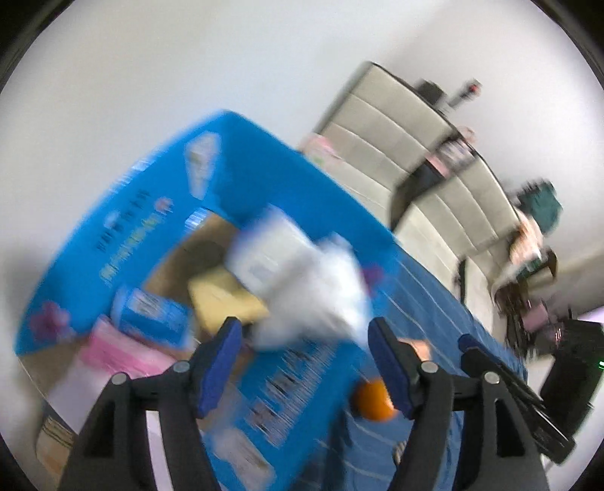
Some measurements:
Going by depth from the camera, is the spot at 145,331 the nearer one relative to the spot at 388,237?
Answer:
Yes
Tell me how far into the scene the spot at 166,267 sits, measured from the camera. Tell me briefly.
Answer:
0.249 m from the camera.
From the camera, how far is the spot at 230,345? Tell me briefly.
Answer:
Maybe 0.093 m.
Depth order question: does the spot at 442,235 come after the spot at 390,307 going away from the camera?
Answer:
Yes
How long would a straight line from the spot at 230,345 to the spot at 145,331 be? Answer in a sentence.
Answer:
My estimate is 0.146 m.
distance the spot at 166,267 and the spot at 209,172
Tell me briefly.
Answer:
Just about 0.125 m.
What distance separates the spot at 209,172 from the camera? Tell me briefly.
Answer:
About 0.250 m from the camera.
